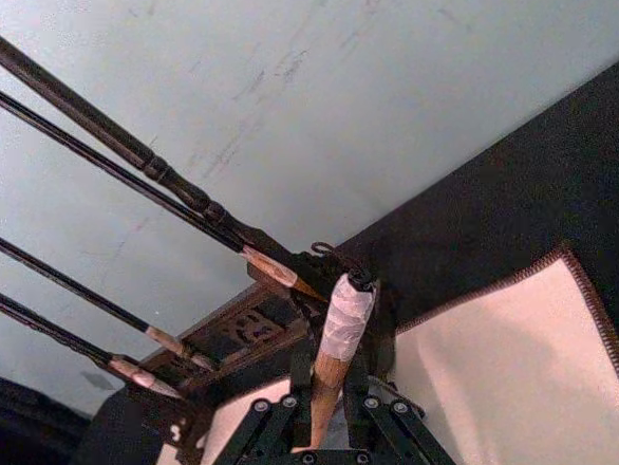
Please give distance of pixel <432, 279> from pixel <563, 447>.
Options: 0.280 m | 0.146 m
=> 0.146 m
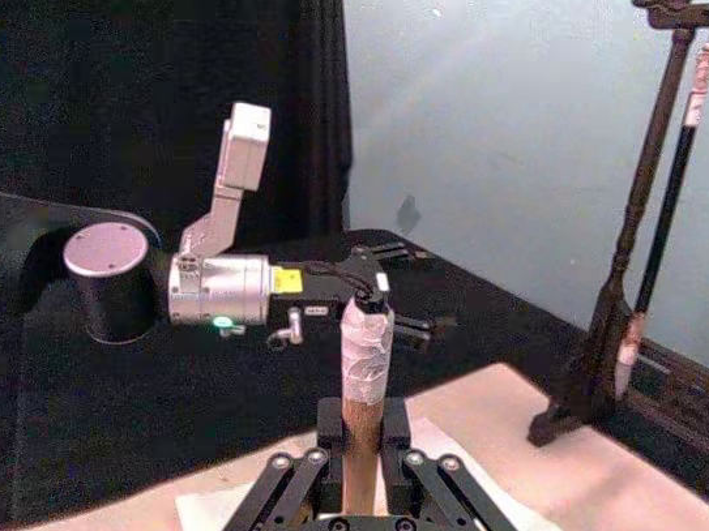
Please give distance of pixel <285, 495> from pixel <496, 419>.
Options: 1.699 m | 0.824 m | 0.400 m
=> 0.400 m
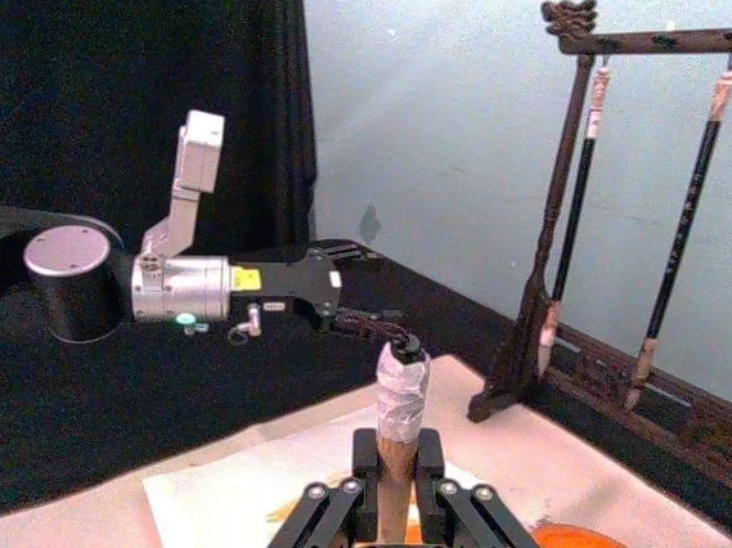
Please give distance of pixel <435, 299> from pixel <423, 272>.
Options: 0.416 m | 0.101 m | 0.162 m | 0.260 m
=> 0.101 m
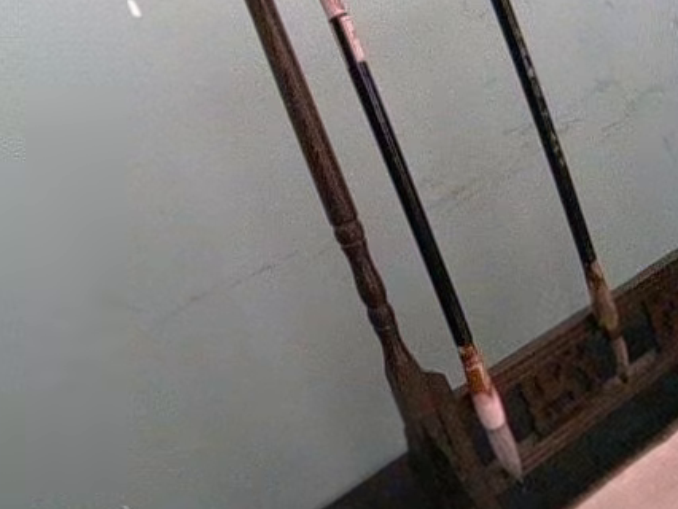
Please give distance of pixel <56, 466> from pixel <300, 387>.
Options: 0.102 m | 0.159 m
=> 0.159 m
